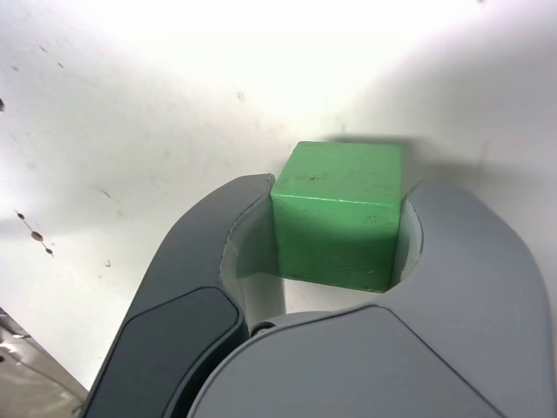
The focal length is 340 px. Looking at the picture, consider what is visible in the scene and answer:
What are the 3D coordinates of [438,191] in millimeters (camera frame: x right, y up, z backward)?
(46, 5, -95)

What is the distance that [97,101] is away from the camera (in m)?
0.192

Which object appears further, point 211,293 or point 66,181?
point 66,181

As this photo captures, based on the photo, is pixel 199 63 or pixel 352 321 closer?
pixel 352 321

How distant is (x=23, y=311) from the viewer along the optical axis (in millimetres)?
375

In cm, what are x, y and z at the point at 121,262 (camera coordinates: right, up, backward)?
(-12.4, -4.3, -27.2)

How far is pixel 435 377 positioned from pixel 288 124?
13.7 centimetres

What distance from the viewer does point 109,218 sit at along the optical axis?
0.806 feet

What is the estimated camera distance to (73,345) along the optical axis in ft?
1.279

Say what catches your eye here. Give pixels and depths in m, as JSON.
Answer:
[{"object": "white table", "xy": [130, 104], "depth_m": 0.187}, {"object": "green cube", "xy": [338, 213], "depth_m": 0.102}]

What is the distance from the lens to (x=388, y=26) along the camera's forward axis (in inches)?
5.28

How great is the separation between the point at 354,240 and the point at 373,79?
8.0cm

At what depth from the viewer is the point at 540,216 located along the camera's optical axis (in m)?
0.160

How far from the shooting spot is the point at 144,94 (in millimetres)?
181

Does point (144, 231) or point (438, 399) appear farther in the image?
point (144, 231)

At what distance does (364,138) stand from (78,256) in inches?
9.94

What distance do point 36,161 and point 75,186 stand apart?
0.031 metres

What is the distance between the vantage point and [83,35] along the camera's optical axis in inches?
6.76
